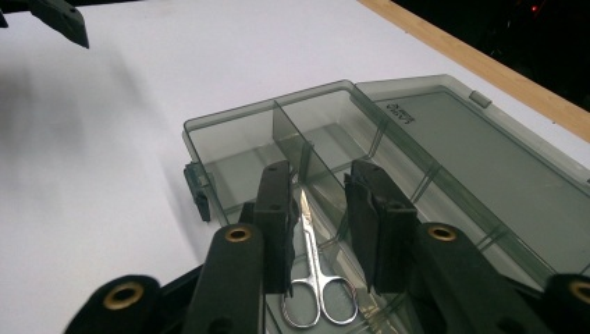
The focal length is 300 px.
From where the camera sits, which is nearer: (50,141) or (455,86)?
(50,141)

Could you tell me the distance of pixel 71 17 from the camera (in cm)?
19.8

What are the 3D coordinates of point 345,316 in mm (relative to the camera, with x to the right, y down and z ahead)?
(28, 79, 160)

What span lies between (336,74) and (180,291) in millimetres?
290

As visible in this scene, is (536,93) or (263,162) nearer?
(263,162)

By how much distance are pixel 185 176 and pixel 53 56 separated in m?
0.237

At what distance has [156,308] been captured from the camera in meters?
0.056

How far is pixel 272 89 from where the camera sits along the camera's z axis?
0.290 m

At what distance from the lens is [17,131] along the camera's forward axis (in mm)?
228

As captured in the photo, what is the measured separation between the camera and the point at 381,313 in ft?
0.531

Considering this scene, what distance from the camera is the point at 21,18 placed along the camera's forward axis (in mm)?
337

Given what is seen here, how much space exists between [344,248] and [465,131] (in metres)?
0.165

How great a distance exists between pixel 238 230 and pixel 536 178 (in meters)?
0.260

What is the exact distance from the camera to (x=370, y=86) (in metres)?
0.260

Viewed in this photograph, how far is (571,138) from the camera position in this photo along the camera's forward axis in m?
0.276

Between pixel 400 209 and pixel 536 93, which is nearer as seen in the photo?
pixel 400 209

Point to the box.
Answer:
[230,148]

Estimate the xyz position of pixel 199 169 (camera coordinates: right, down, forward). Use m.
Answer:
(-0.053, 0.001, 0.170)
